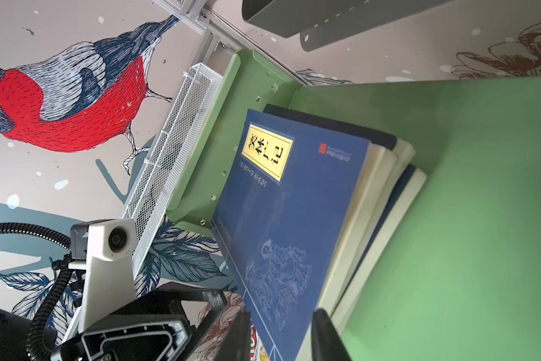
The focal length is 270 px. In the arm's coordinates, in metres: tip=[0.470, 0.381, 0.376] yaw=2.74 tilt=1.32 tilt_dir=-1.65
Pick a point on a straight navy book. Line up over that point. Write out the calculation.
Straight navy book: pixel (278, 221)
Spot straight below the gripper: (407, 350)
Error right in the picture ≈ -0.048 m
Error up in the picture ≈ 0.072 m
Picture right, in the arm's axes = (cos(yaw), sin(yaw)) = (cos(2.74), sin(2.74)) = (-0.920, 0.391)
Picture up, in the arm's axes = (-sin(yaw), cos(yaw)) = (-0.391, -0.920)
Move = error right × picture right + error up × picture up = -0.048 × (-0.920, 0.391) + 0.072 × (-0.391, -0.920) = (0.016, -0.085) m
New position = tip + move = (0.470, 0.381) + (0.016, -0.085) = (0.486, 0.296) m
Distance to move = √(0.016² + (-0.085)²) = 0.086 m
Already lined up (within 0.02 m)? 0.086 ≥ 0.02, so no
